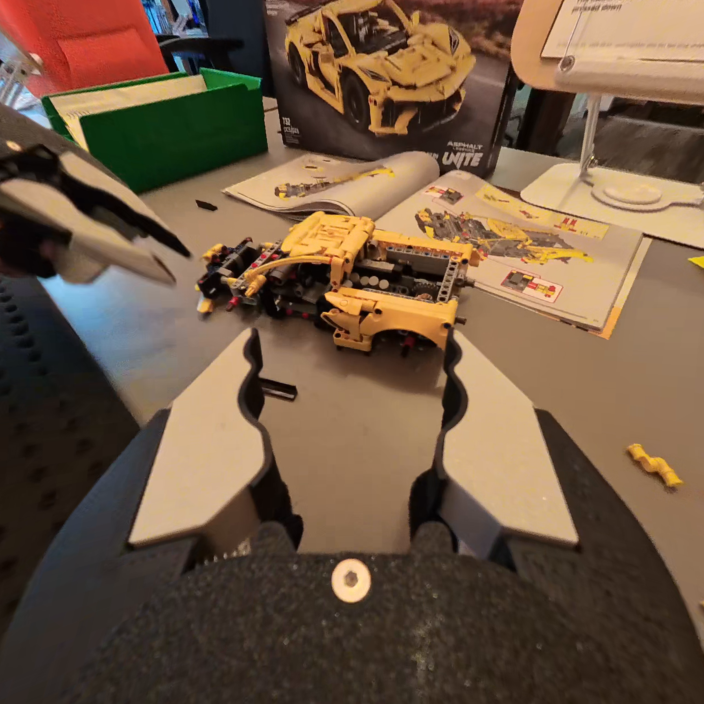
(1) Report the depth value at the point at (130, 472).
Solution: The depth is 7.1 cm.
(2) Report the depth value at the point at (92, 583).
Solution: The depth is 5.2 cm.
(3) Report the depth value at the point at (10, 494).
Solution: The depth is 17.4 cm.
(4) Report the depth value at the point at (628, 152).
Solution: The depth is 233.0 cm.
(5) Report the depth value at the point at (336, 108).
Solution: The depth is 52.4 cm.
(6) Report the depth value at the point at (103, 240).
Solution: The depth is 22.4 cm.
